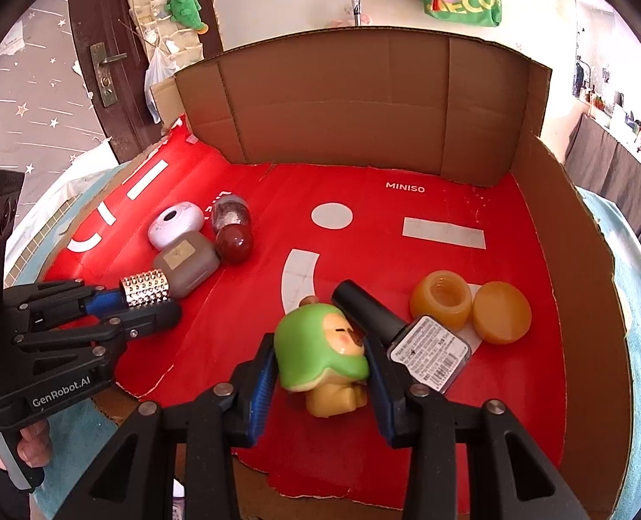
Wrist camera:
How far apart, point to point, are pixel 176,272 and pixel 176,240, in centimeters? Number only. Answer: 3.6
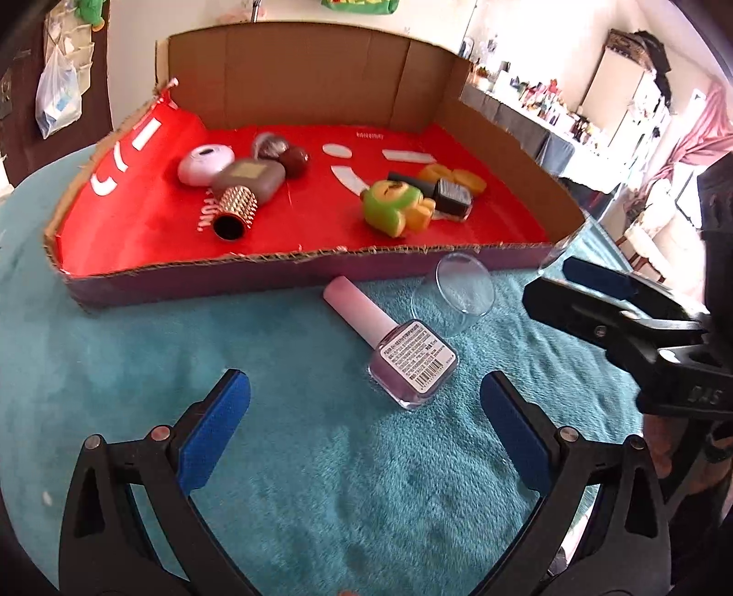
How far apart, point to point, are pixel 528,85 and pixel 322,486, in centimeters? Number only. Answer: 201.9
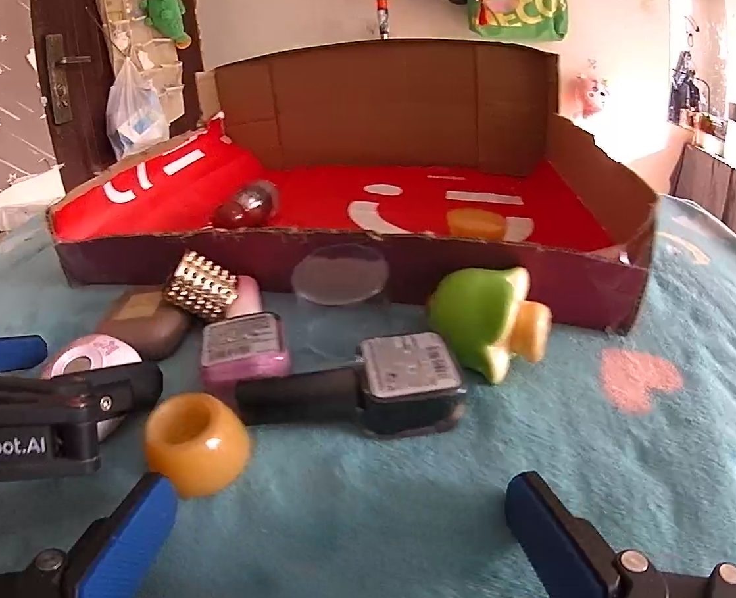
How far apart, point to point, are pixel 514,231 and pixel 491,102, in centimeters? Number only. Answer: 16.9
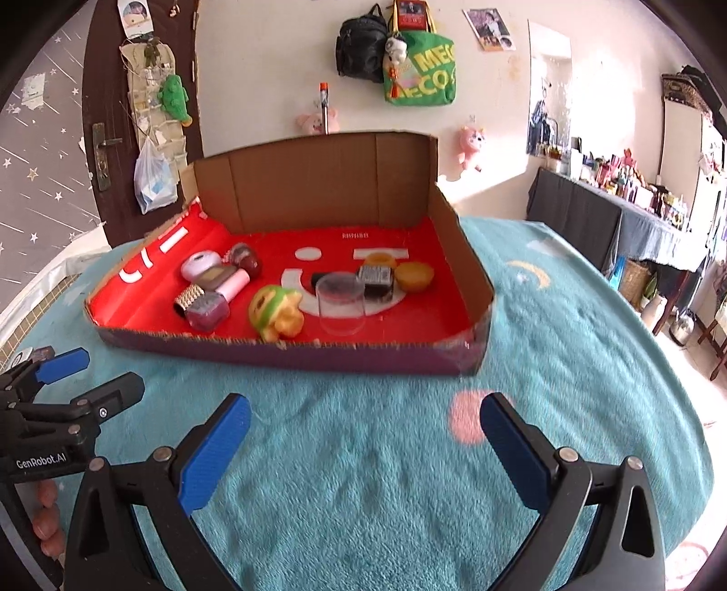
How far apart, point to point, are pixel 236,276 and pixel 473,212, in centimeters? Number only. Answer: 142.9
